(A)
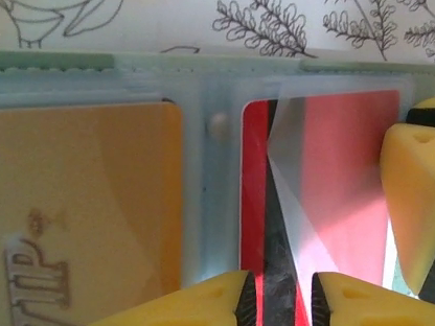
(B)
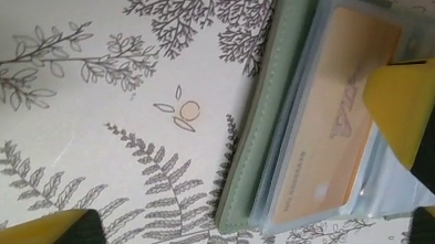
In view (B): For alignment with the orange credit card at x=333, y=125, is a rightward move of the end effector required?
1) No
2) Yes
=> 2
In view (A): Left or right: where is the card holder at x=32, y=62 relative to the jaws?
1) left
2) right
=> 1
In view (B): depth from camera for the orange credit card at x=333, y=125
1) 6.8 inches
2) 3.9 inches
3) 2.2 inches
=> 1
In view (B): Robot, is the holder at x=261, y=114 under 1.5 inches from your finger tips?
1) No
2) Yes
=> 1
